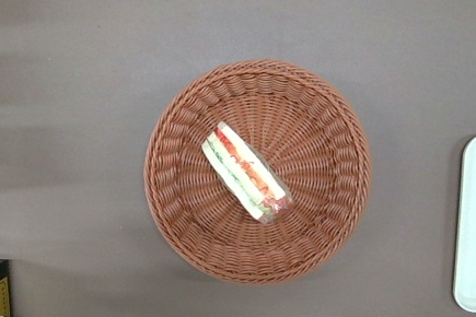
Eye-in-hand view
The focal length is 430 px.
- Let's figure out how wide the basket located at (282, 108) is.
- Close to 29.0 centimetres.
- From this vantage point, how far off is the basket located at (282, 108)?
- Its depth is about 57.6 centimetres.
